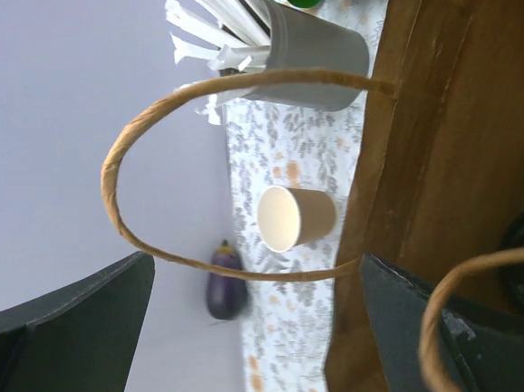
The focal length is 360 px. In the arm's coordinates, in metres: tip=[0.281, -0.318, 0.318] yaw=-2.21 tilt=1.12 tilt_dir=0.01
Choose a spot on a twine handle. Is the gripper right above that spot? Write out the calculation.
Twine handle: at (160, 109)
Spot straight below the gripper: (503, 222)
Offset right in the image ≈ 0.022 m (measured parallel to the ground, though from here the point appears left of the landing spot)
Offset up in the image ≈ 0.051 m
Image right, in the arm's axes = (cos(yaw), sin(yaw)) = (cos(-2.21), sin(-2.21)) = (-0.597, -0.803)
Image up, in the arm's axes = (-sin(yaw), cos(yaw)) = (0.803, -0.597)
Move = offset right · image right + offset up · image up = 0.022 · (-0.597, -0.803) + 0.051 · (0.803, -0.597) = (0.028, -0.048) m
Target = tip + move = (0.281, -0.318) + (0.028, -0.048) = (0.309, -0.366) m
Distance to move = √(0.028² + (-0.048)²) = 0.056 m
Lined up (within 0.02 m)? 0.056 ≥ 0.02, so no
